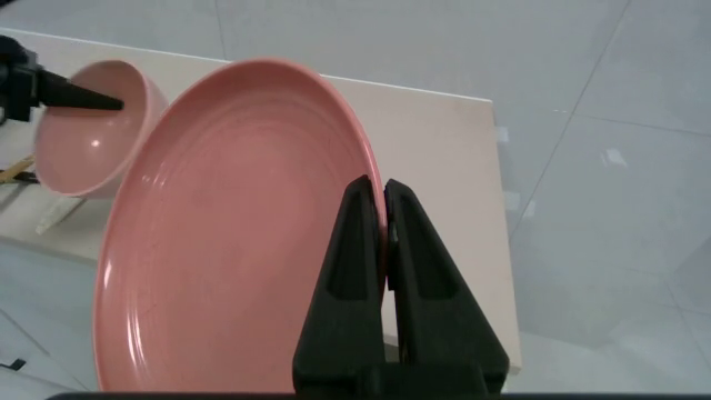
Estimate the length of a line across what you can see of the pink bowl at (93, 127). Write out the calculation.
Actual span: about 14.8 cm
Endpoints: (57, 191), (130, 65)
Span in the image = sqrt((130 - 57)^2 + (191 - 65)^2) = 146 px
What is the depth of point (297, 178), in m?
0.154
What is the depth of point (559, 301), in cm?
111.8
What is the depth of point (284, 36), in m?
0.811
